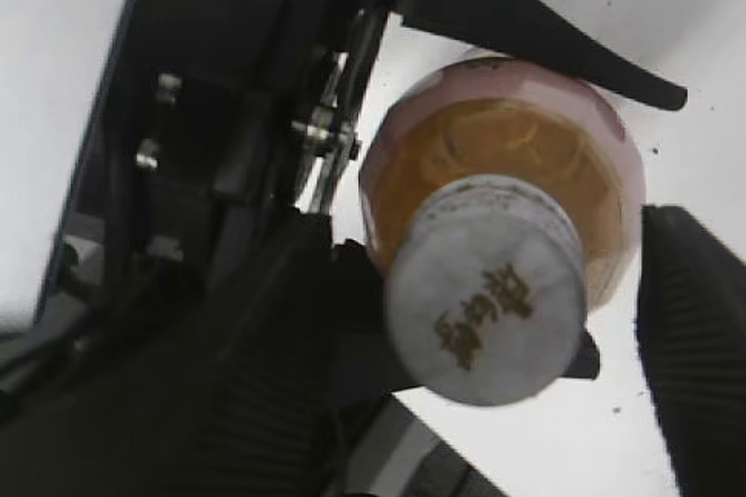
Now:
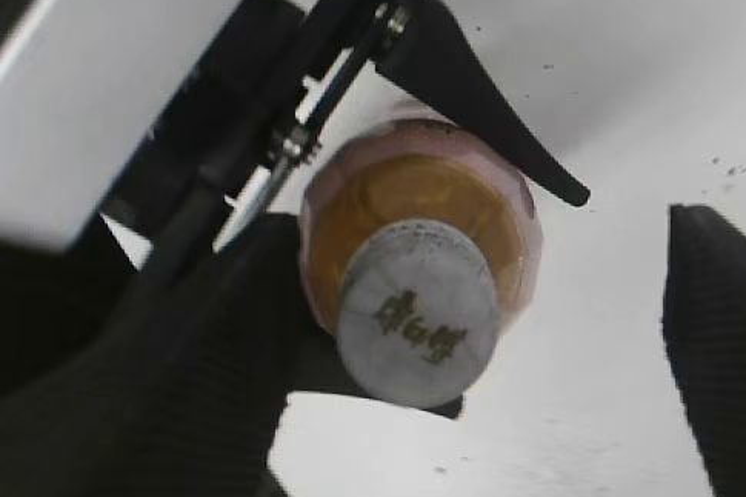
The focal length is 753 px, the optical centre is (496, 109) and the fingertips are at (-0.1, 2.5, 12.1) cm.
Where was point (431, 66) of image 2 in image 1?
out of view
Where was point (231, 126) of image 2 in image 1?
[236, 130]
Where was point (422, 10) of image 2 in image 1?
out of view
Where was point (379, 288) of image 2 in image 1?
[428, 272]
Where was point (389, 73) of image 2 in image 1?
[411, 18]
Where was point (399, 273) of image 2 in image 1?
[445, 252]
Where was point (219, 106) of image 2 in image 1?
[215, 112]
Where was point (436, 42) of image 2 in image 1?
out of view
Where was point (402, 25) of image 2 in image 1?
out of view
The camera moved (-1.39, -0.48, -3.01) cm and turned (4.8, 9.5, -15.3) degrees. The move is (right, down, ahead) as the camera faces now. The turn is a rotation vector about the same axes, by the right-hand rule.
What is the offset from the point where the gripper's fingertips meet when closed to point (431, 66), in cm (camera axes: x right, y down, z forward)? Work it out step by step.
Same point in image 1: out of view, so can't triangulate
Estimated depth ~ 18.7 cm
Right of the camera = (x - centre x) * depth / focal length = (431 - 496) * 18.7 / 753 = -1.6 cm
Down from the camera = (y - centre y) * depth / focal length = (66 - 109) * 18.7 / 753 = -1.1 cm
Offset = (right, down, depth) - fingertips = (-1.6, -1.1, 18.7) - (-0.1, 2.5, 12.1) = (-1.5, -3.6, 6.6) cm
Is that point where the fingertips would close? no
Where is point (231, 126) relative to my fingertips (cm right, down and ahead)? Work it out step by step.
Same point in image 1: (236, 130)
Lens distortion: small
With the camera's turn undone = (236, 130) rotated by (-4.8, -9.5, 15.3) degrees = (82, 104)
Disparity in x = 82 - 231 = -149 px
Pixels from centre = 82 - 496 = -414 px
Depth = (focal length * move right - pixels from centre * move ahead) / disparity = (753 * (-1.39) - (-414) * (-3.01)) / (-149) = (-1046.67 - 1246.14) / (-149) = -2292.81 / (-149) = 15.4 cm
Right of the camera = (x - centre x) * depth / focal length = (231 - 496) * 15.4 / 753 = -5.4 cm
Down from the camera = (y - centre y) * depth / focal length = (126 - 109) * 15.4 / 753 = 0.3 cm
Offset = (right, down, depth) - fingertips = (-5.4, 0.3, 15.4) - (-0.1, 2.5, 12.1) = (-5.3, -2.2, 3.3) cm
Is that point where the fingertips would close? no
